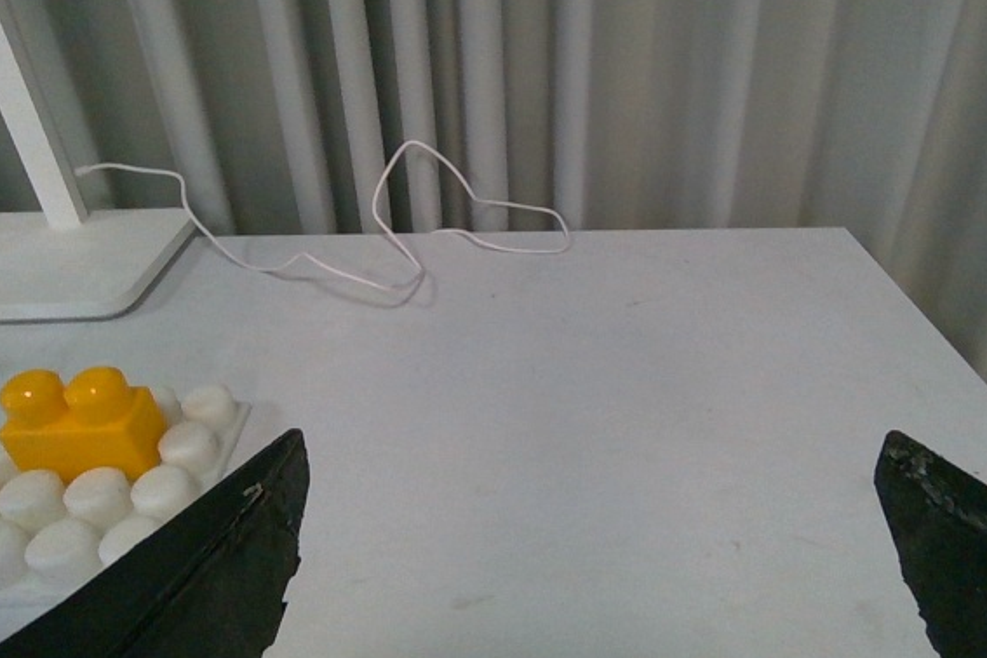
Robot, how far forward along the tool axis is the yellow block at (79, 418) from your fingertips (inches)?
6.8

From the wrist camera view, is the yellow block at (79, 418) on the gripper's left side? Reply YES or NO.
YES

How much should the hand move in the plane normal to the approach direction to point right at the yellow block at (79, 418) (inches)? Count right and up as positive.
-8.5, -5.7

